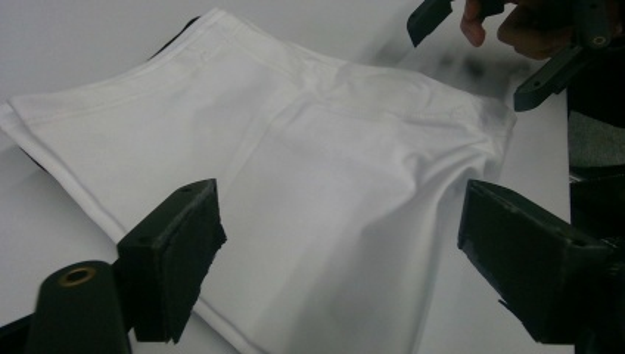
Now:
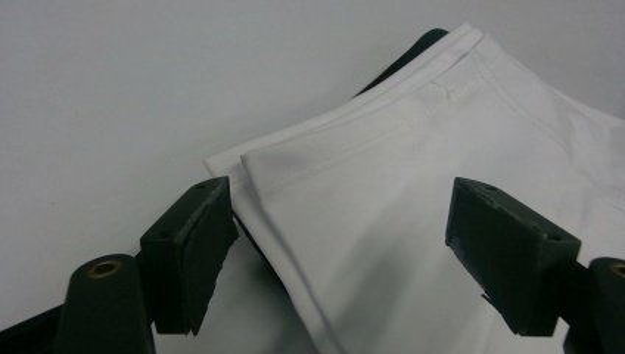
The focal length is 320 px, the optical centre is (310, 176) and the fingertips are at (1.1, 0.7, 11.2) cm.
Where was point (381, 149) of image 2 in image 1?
[150, 98]
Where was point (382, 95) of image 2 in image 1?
[153, 63]
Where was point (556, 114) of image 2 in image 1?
[290, 61]
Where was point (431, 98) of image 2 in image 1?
[188, 60]
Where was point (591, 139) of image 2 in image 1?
[321, 72]
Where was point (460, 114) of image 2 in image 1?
[214, 68]
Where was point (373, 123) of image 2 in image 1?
[144, 81]
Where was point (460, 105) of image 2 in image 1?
[213, 63]
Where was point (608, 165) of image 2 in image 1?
[330, 88]
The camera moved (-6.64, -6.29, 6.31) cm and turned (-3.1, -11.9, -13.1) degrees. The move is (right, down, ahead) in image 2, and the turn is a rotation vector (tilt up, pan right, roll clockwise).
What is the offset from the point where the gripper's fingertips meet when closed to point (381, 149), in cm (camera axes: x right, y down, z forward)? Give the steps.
Same point in image 1: (150, 98)
Lens distortion: small
Without the rotation = (150, 98) rotated by (3.1, 11.9, 13.1) degrees = (246, 60)
Shift in x = 246 - 381 = -135 px
Pixels from centre = 246 - 310 = -64 px
Depth = (focal length * move right - pixels from centre * move ahead) / shift = (320 * (-6.64) - (-64) * 6.31) / (-135) = (-2124.8 - (-403.84)) / (-135) = -1720.96 / (-135) = 12.7 cm
Right of the camera = (x - centre x) * depth / focal length = (381 - 310) * 12.7 / 320 = 2.8 cm
Down from the camera = (y - centre y) * depth / focal length = (149 - 176) * 12.7 / 320 = -1.1 cm
Offset = (right, down, depth) - fingertips = (2.8, -1.1, 12.7) - (1.1, 0.7, 11.2) = (1.7, -1.8, 1.5) cm
Between the fingers? no
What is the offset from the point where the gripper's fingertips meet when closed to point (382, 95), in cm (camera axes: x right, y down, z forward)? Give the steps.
Same point in image 1: (153, 63)
Lens distortion: small
Without the rotation = (153, 63) rotated by (3.1, 11.9, 13.1) degrees = (255, 27)
Shift in x = 255 - 382 = -127 px
Pixels from centre = 255 - 310 = -55 px
Depth = (focal length * move right - pixels from centre * move ahead) / shift = (320 * (-6.64) - (-55) * 6.31) / (-127) = (-2124.8 - (-347.05)) / (-127) = -1777.75 / (-127) = 14.0 cm
Right of the camera = (x - centre x) * depth / focal length = (382 - 310) * 14.0 / 320 = 3.1 cm
Down from the camera = (y - centre y) * depth / focal length = (95 - 176) * 14.0 / 320 = -3.5 cm
Offset = (right, down, depth) - fingertips = (3.1, -3.5, 14.0) - (1.1, 0.7, 11.2) = (2.0, -4.2, 2.8) cm
Between the fingers? no
